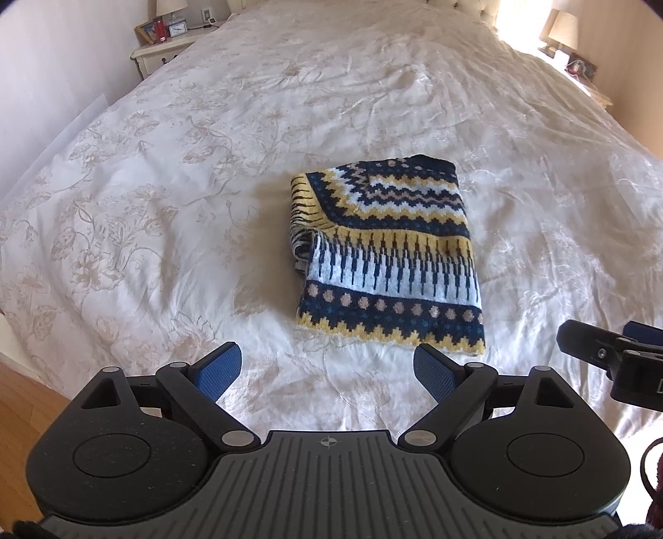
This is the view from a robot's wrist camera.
Camera distance of the small knitted garment near (x=384, y=257), in mm? Digits only. Answer: 305
Camera distance of the bedside table near (x=166, y=45), in mm? Digits only. Answer: 1174
Camera distance of the bed near (x=207, y=166), in mm? Digits only. Answer: 445
Camera distance of the point at (x=208, y=280), in mm? Digits only. Answer: 328
